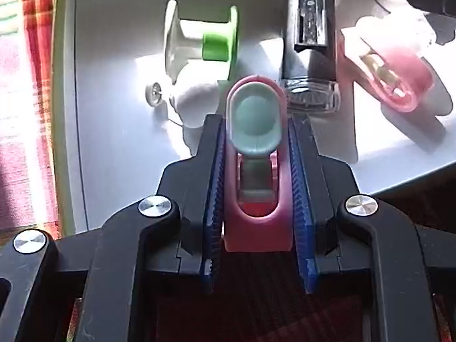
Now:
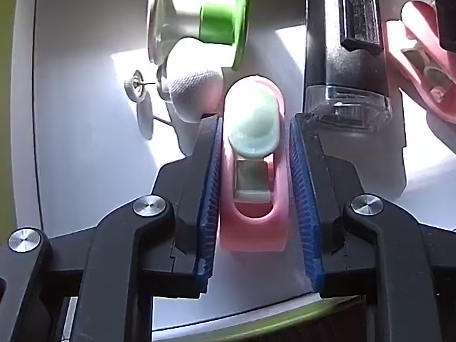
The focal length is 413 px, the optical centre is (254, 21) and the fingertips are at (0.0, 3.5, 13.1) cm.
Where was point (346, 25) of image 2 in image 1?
[299, 34]
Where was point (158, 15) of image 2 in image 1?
[171, 40]
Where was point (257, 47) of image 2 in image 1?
[246, 59]
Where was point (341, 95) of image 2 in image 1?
[296, 84]
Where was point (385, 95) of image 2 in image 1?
[333, 83]
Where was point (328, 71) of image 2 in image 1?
[292, 69]
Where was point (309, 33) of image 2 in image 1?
[283, 43]
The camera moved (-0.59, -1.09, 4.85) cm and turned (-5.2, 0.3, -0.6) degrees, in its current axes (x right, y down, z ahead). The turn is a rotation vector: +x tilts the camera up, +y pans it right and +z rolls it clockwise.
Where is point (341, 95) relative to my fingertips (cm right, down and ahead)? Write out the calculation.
Same point in image 1: (296, 84)
Lens distortion: small
Corrected for the turn = (296, 84) rotated by (5.2, -0.3, 0.6) degrees = (293, 46)
Shift in y = 46 - 95 = -49 px
Pixels from centre = 46 - 21 = 25 px
Depth = (focal length * move down - pixels from centre * move ahead) / shift = (413 * (-1.09) - 25 * 4.85) / (-49) = (-450.17 - 121.25) / (-49) = -571.42 / (-49) = 11.7 cm
Right of the camera = (x - centre x) * depth / focal length = (341 - 254) * 11.7 / 413 = 2.5 cm
Down from the camera = (y - centre y) * depth / focal length = (95 - 21) * 11.7 / 413 = 2.1 cm
Offset = (right, down, depth) - fingertips = (2.5, 2.1, 11.7) - (0.0, 3.5, 13.1) = (2.5, -1.4, -1.4) cm
Between the fingers? maybe
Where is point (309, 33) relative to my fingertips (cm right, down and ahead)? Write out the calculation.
Same point in image 1: (283, 43)
Lens distortion: small
Corrected for the turn = (283, 43) rotated by (5.2, -0.3, 0.6) degrees = (281, 6)
Shift in x = 281 - 309 = -28 px
Pixels from centre = 281 - 254 = 27 px
Depth = (focal length * move right - pixels from centre * move ahead) / shift = (413 * (-0.59) - 27 * 4.85) / (-28) = (-243.67 - 130.95) / (-28) = -374.62 / (-28) = 13.4 cm
Right of the camera = (x - centre x) * depth / focal length = (309 - 254) * 13.4 / 413 = 1.8 cm
Down from the camera = (y - centre y) * depth / focal length = (33 - 21) * 13.4 / 413 = 0.4 cm
Offset = (right, down, depth) - fingertips = (1.8, 0.4, 13.4) - (0.0, 3.5, 13.1) = (1.8, -3.1, 0.3) cm
Between the fingers? no
